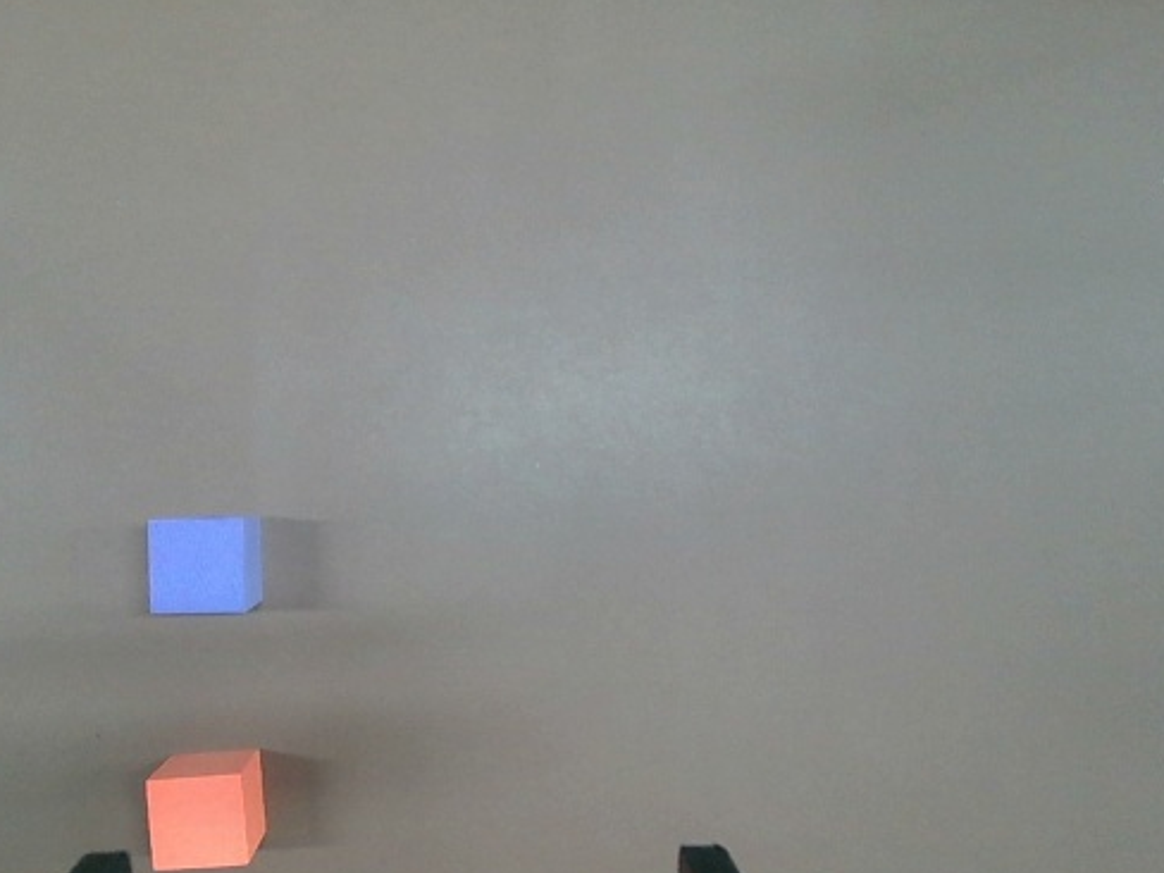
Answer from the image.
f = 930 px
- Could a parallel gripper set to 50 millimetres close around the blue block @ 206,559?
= no
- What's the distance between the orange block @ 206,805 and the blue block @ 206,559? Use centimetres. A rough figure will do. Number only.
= 16
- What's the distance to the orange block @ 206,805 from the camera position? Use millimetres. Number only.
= 591
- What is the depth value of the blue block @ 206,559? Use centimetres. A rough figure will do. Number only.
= 58
